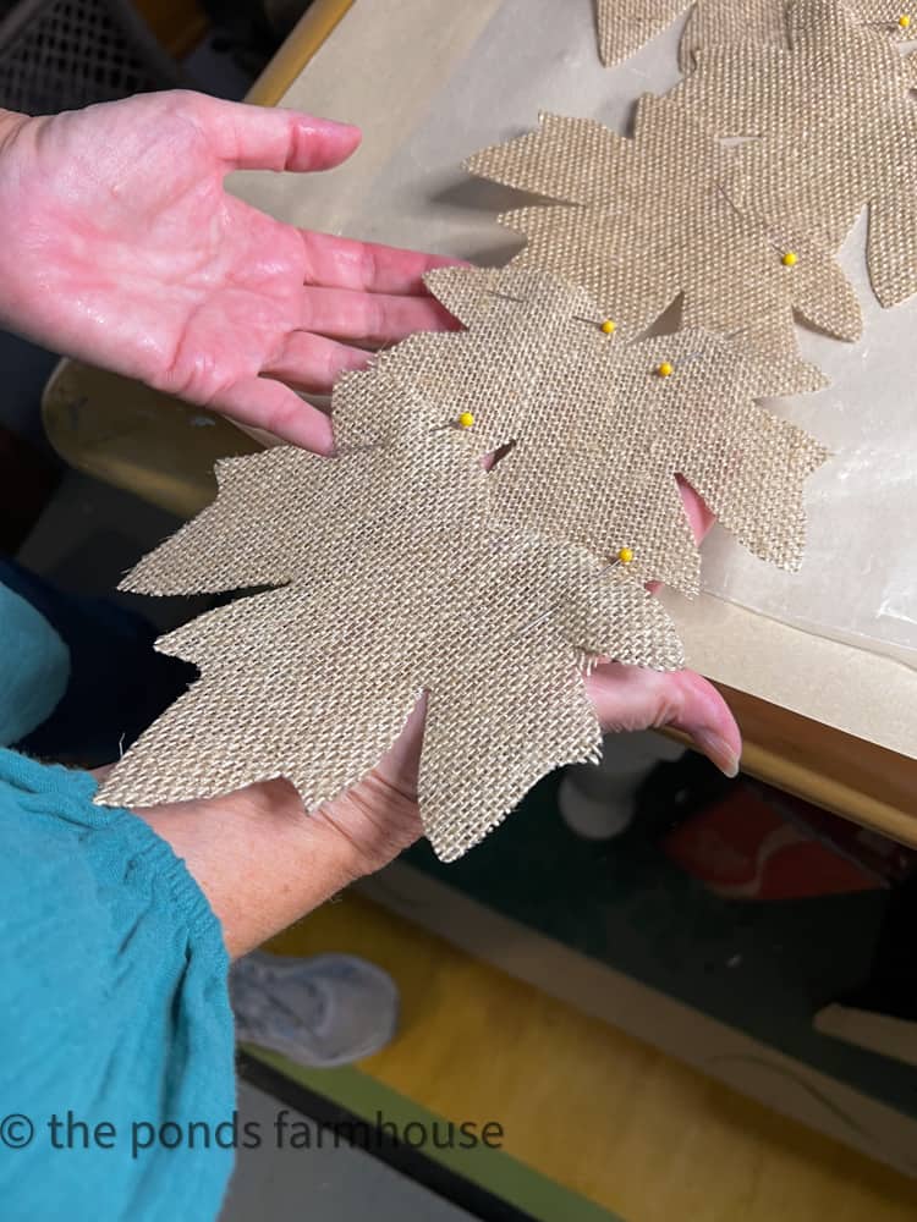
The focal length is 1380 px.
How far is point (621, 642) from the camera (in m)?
0.44
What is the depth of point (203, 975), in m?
0.41
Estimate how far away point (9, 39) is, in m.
0.64
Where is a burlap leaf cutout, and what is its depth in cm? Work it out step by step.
Location: (383, 638)
Opposite edges: (158, 643), (671, 628)
Size in the image = √((671 − 158)² + (643 − 628)²) = 513 px
Real size ≈ 17.0 cm
Distance = focal length × real size / size in the image = 1380 × 17.0 / 513 = 45.7 cm
